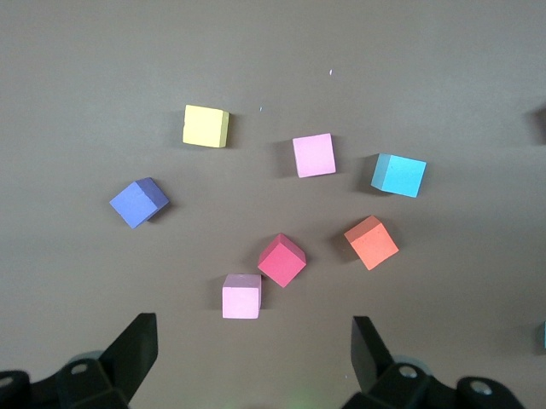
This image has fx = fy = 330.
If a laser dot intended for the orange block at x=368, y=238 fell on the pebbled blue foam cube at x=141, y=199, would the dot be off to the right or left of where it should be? left
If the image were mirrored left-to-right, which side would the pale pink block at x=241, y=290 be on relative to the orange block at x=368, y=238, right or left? right
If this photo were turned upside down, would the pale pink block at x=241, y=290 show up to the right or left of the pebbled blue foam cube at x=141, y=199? left
